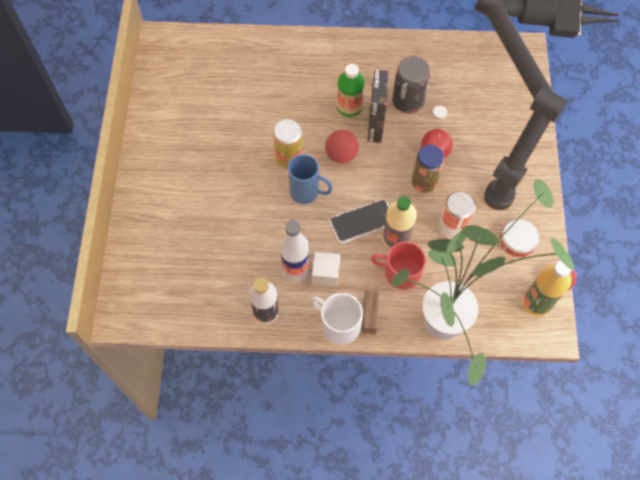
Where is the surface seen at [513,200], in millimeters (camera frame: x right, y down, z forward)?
(451, -92, 1836)

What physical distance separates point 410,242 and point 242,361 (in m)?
0.963

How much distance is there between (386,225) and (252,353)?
0.941 metres

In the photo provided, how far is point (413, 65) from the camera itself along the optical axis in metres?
1.869

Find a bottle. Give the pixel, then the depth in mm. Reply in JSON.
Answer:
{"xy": [294, 253], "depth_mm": 1648}

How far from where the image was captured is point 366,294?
5.668 ft

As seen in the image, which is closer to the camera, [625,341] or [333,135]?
[333,135]

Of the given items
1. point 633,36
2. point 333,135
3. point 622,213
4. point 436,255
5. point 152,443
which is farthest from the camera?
point 633,36

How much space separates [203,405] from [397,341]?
3.085ft

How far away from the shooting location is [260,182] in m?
1.890

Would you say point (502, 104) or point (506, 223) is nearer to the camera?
point (506, 223)

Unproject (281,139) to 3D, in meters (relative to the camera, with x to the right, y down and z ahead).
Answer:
(-0.088, -0.229, 1.797)

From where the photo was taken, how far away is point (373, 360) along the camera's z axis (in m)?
2.507

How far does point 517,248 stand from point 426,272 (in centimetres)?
21.2

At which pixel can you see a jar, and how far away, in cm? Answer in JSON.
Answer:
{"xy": [411, 84], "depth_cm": 186.1}

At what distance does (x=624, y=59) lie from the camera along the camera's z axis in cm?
299.5

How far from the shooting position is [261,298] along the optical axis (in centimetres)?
161.9

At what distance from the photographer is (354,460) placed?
2.379 m

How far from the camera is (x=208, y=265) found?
5.907 feet
